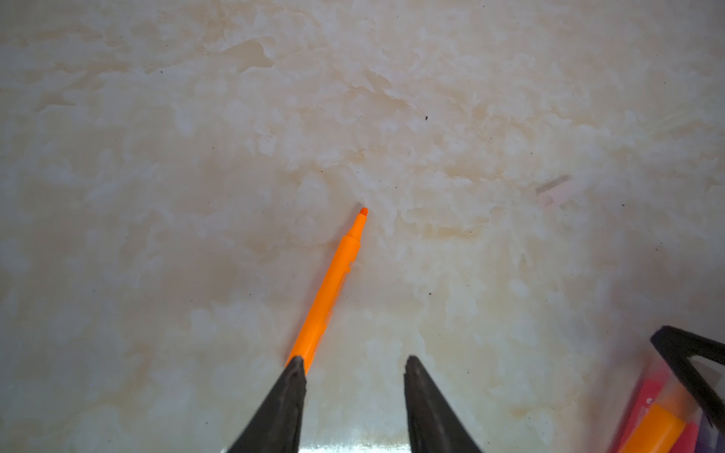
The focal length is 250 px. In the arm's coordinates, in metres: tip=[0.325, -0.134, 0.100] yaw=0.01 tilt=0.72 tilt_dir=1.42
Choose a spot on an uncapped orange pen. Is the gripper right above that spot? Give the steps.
Uncapped orange pen: at (330, 294)
Where the gripper would land: (333, 334)
Offset right in the image ≈ -0.003 m
Offset up in the image ≈ 0.026 m
Image right, in the arm's axes = (cos(yaw), sin(yaw)) = (cos(0.01), sin(0.01)) = (1.000, 0.010)
Image up, in the arm's axes = (-sin(yaw), cos(yaw)) = (-0.010, 1.000)
Move = offset right × image right + offset up × image up = -0.003 × (1.000, 0.010) + 0.026 × (-0.010, 1.000) = (-0.003, 0.026) m
New position = tip + move = (0.325, -0.134) + (-0.003, 0.026) = (0.322, -0.108) m
Distance to move = √((-0.003)² + 0.026²) = 0.026 m
Lined up (within 0.02 m)? 0.026 ≥ 0.02, so no
